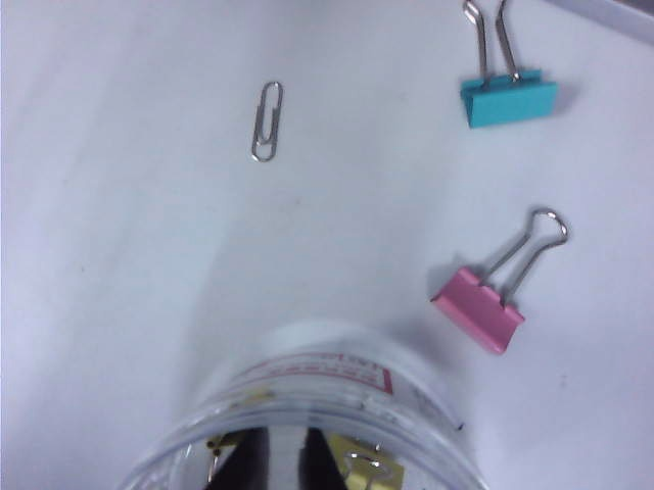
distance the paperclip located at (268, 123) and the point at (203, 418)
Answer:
10.2 cm
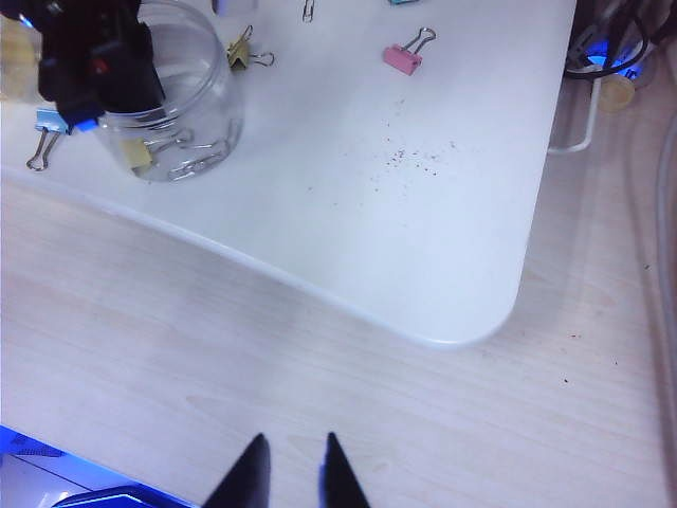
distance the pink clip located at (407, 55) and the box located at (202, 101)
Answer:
15.9 cm
